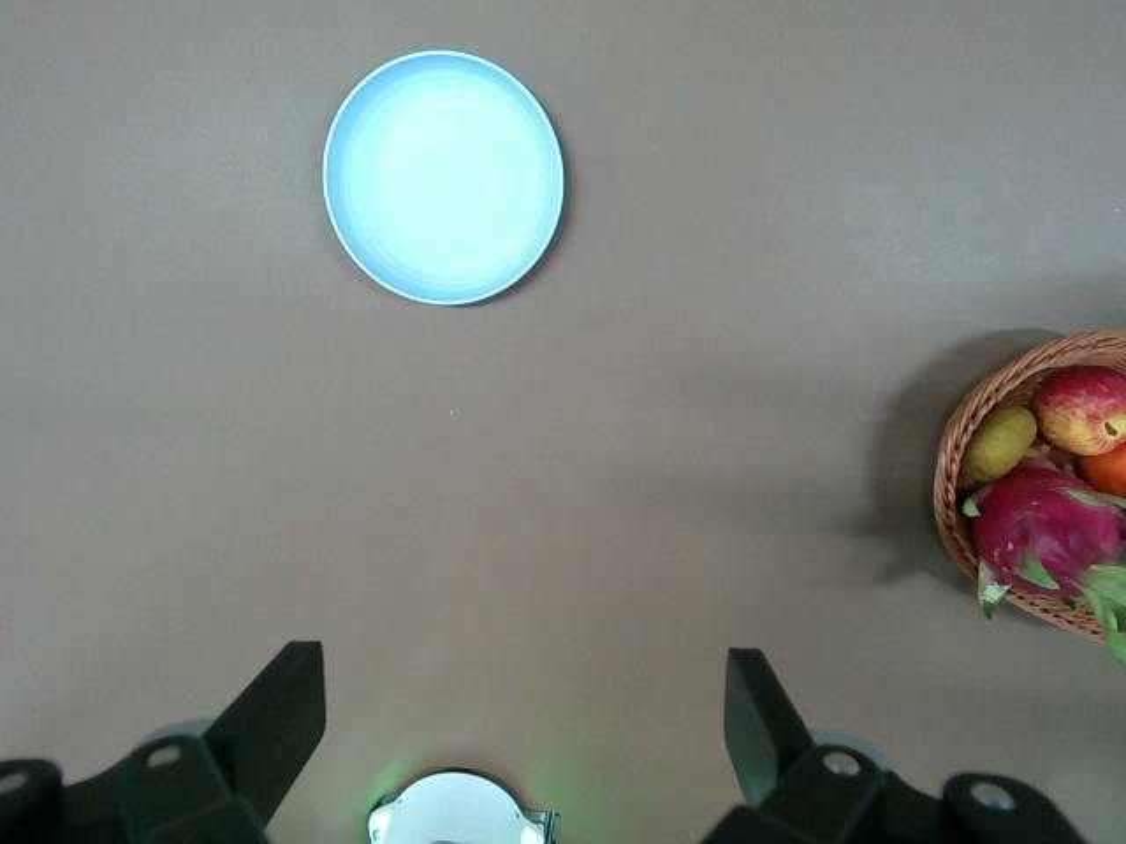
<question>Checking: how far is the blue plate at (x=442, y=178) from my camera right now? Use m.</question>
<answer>0.568 m</answer>
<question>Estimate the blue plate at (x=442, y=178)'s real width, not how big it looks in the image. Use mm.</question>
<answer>198 mm</answer>
